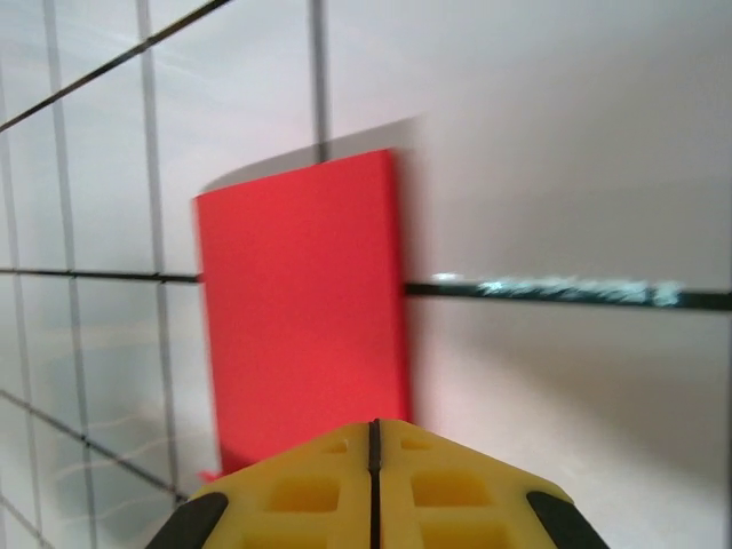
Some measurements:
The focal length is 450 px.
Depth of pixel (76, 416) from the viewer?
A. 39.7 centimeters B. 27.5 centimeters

B

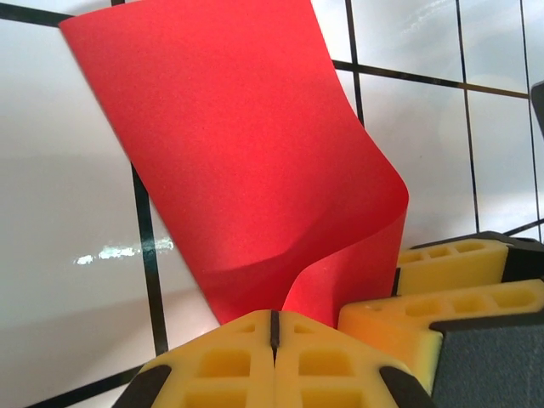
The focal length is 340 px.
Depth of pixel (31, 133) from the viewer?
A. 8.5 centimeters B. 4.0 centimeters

A

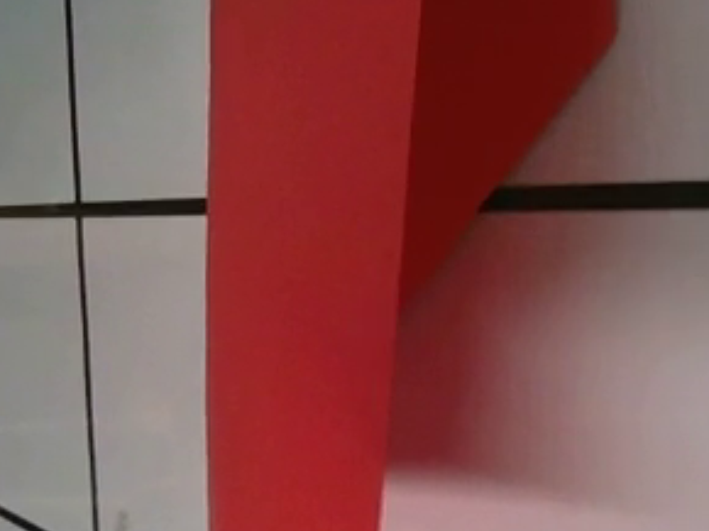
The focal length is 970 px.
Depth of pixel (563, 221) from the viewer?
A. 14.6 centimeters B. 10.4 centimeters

A

